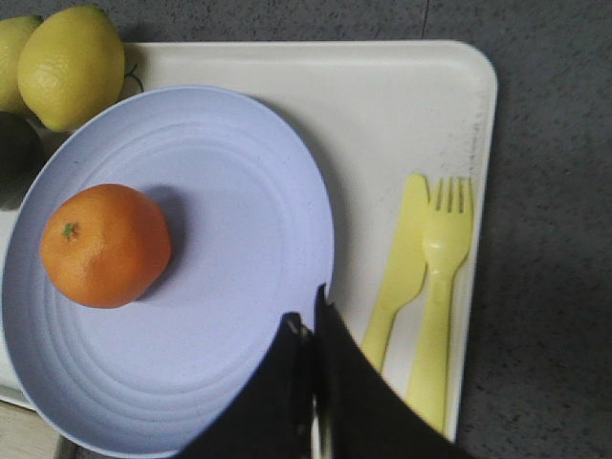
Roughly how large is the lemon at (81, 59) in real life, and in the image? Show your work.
Physical size ~ 7.4 cm
Endpoints: (24, 99), (118, 35)
Apparent size = sqrt((118 - 24)**2 + (99 - 35)**2) = 114 px
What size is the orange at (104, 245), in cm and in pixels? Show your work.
Physical size ~ 6.9 cm
Endpoints: (60, 290), (150, 200)
Apparent size = sqrt((150 - 60)**2 + (290 - 200)**2) = 127 px
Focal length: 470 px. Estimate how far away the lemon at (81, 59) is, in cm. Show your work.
Depth = focal length * physical size / apparent size = 470 * 7.4 / 114 = 30.5 cm
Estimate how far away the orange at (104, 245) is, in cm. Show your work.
Depth = focal length * physical size / apparent size = 470 * 6.9 / 127 = 25.5 cm
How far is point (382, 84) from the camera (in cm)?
29.9
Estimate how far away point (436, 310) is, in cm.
25.3
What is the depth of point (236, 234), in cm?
30.0
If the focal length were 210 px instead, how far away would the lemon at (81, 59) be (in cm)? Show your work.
Depth = focal length * physical size / apparent size = 210 * 7.4 / 114 = 13.6 cm
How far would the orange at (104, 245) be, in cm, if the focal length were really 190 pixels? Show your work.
Depth = focal length * physical size / apparent size = 190 * 6.9 / 127 = 10.3 cm
